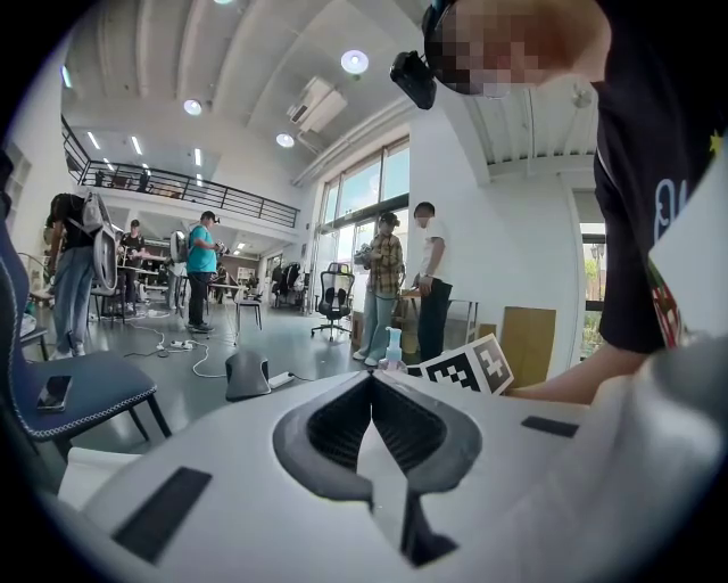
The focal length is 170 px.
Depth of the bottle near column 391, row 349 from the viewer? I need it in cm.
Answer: 28.5 centimeters
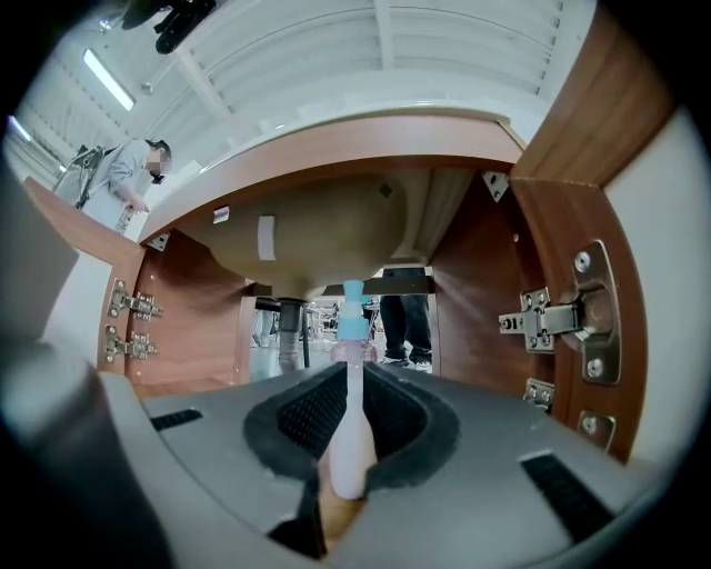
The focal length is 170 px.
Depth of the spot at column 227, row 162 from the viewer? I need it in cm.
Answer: 13.6 centimeters
